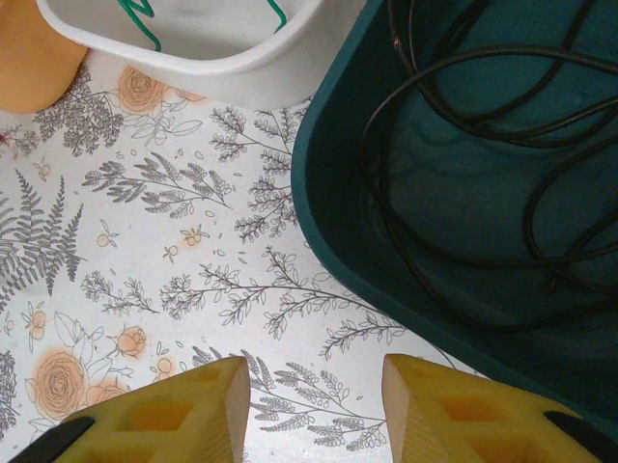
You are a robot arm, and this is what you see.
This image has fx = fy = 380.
Input: distance from camera to the point at 386,239, in millimetres?
Output: 177 mm
Input: Guess how far the point at 147,283 is from the lens. Report lengths in millimetres.
Output: 219 mm
Input: Is the point at 109,255 further away from the camera than the point at 343,78? Answer yes or no.
Output: yes
Input: distance from camera to the point at 590,193, in millimetres?
Output: 161 mm
Input: Distance of the point at 178,376 from the lens, in millimetres?
Output: 79 mm
Input: Under 90 mm from the camera, the point at 297,312? Answer yes or no.
Output: no
